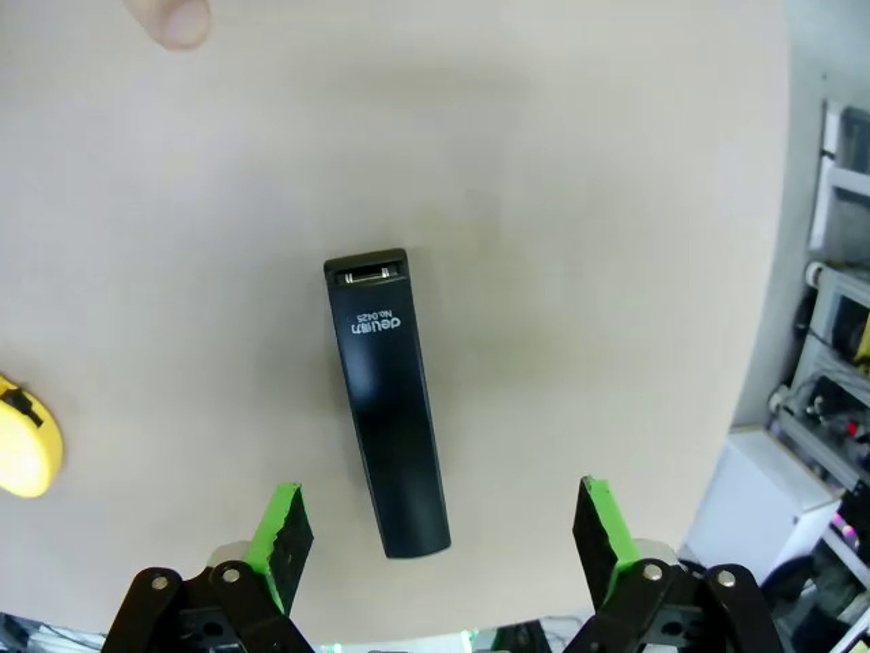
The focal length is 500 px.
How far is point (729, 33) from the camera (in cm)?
17.3
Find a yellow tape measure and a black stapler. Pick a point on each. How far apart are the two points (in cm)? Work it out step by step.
Yellow tape measure: pixel (25, 436), depth ≈ 17.0 cm
Black stapler: pixel (388, 397), depth ≈ 16.8 cm
Gap across the image ≈ 17.8 cm
Depth gap = 17.0 - 16.8 = 0.2 cm
Total distance = √(gap across the image² + depth gap²) = √(17.8² + 0.2²) = 17.8 cm
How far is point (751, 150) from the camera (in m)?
0.199
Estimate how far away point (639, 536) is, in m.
0.297
